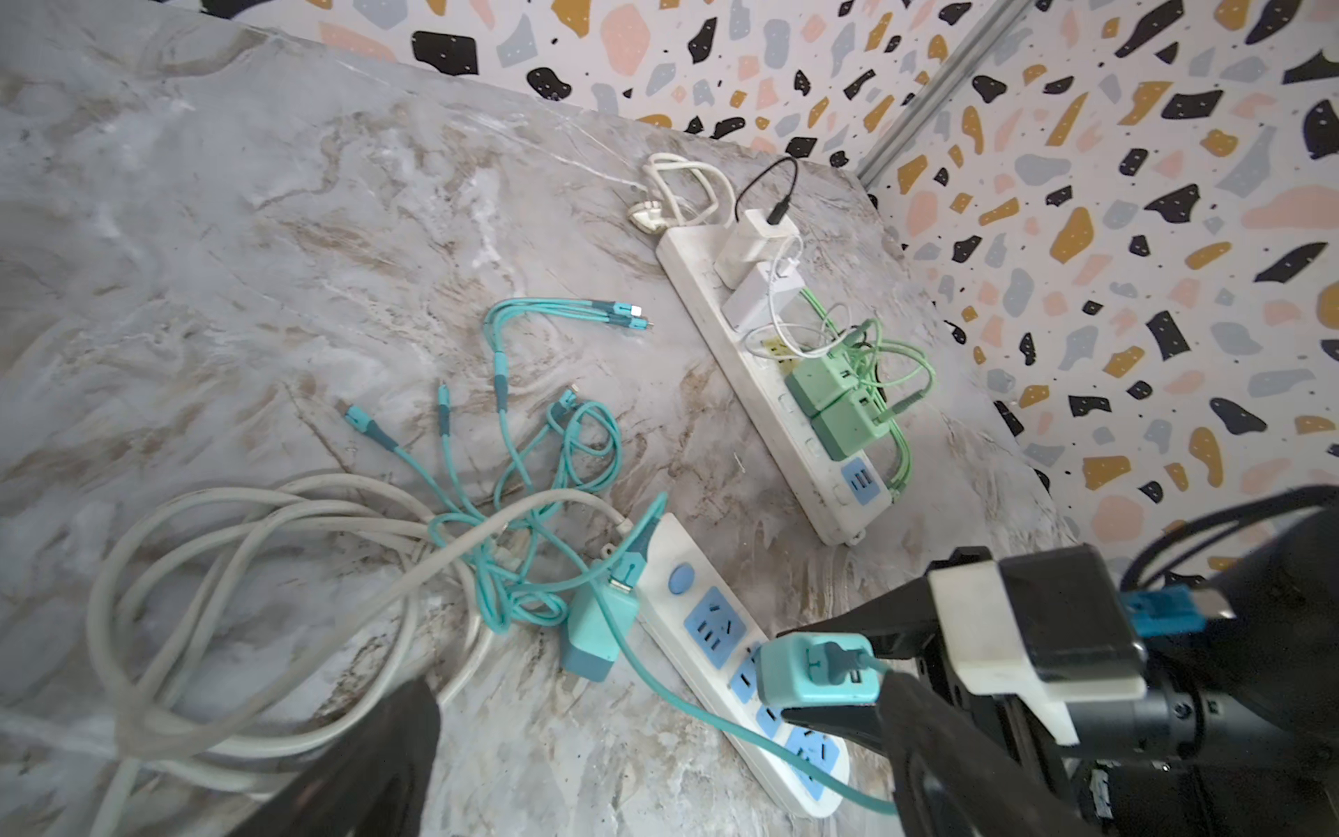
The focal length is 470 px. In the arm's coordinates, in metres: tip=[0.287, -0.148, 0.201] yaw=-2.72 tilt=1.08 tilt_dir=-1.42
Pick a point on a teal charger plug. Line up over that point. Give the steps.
Teal charger plug: at (816, 669)
Going straight down, the gripper lands at: (494, 724)
Gap right in the picture ≈ 0.105 m
Gap up in the picture ≈ 0.017 m
Picture right, in the arm's axes = (cos(yaw), sin(yaw)) = (cos(-2.72), sin(-2.72)) = (-0.912, -0.409)
Picture up, in the arm's axes = (-sin(yaw), cos(yaw)) = (0.409, -0.912)
Move = gap right * picture right + gap up * picture up = 0.105 * (-0.912, -0.409) + 0.017 * (0.409, -0.912) = (-0.089, -0.058) m
Target = tip + move = (0.287, -0.148) + (-0.089, -0.058) = (0.198, -0.206) m
Distance to move = sqrt((-0.089)^2 + (-0.058)^2) = 0.106 m
Already lined up (within 0.02 m)? 0.106 >= 0.02, so no
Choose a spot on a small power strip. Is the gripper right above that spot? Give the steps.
Small power strip: at (694, 617)
Going straight down, the gripper lands at: (494, 724)
Gap right in the picture ≈ 0.103 m
Gap up in the picture ≈ 0.052 m
Picture right, in the arm's axes = (cos(yaw), sin(yaw)) = (cos(-2.72), sin(-2.72)) = (-0.912, -0.409)
Picture up, in the arm's axes = (-sin(yaw), cos(yaw)) = (0.409, -0.912)
Move = gap right * picture right + gap up * picture up = 0.103 * (-0.912, -0.409) + 0.052 * (0.409, -0.912) = (-0.073, -0.090) m
Target = tip + move = (0.287, -0.148) + (-0.073, -0.090) = (0.214, -0.238) m
Distance to move = sqrt((-0.073)^2 + (-0.090)^2) = 0.116 m
Lined up (within 0.02 m)? 0.116 >= 0.02, so no
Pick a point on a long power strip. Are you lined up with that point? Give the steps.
Long power strip: at (844, 495)
Going straight down, the gripper lands at: (494, 724)
Gap right in the picture ≈ 0.246 m
Gap up in the picture ≈ 0.154 m
Picture right, in the arm's axes = (cos(yaw), sin(yaw)) = (cos(-2.72), sin(-2.72)) = (-0.912, -0.409)
Picture up, in the arm's axes = (-sin(yaw), cos(yaw)) = (0.409, -0.912)
Move = gap right * picture right + gap up * picture up = 0.246 * (-0.912, -0.409) + 0.154 * (0.409, -0.912) = (-0.161, -0.241) m
Target = tip + move = (0.287, -0.148) + (-0.161, -0.241) = (0.126, -0.389) m
Distance to move = sqrt((-0.161)^2 + (-0.241)^2) = 0.290 m
Lined up (within 0.02 m)? 0.290 >= 0.02, so no
